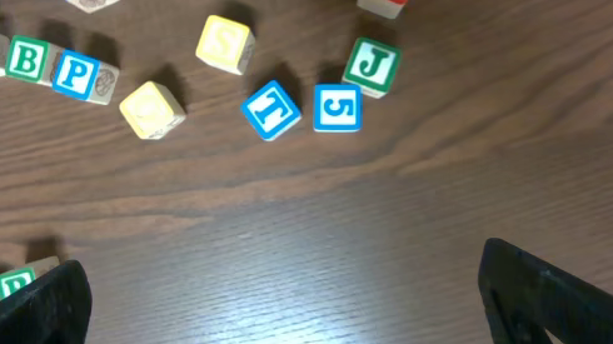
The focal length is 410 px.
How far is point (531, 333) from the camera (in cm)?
8.1
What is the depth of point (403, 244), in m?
0.29
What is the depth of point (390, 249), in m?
0.29
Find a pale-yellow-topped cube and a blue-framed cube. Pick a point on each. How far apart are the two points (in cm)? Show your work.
Pale-yellow-topped cube: at (227, 44), depth ≈ 27.5 cm
Blue-framed cube: at (270, 110), depth ≈ 27.0 cm
Difference across the image ≈ 5.4 cm
Depth difference = 27.5 − 27.0 = 0.5 cm
Total distance = √(difference across the image² + depth difference²) = √(5.4² + 0.5²) = 5.4 cm
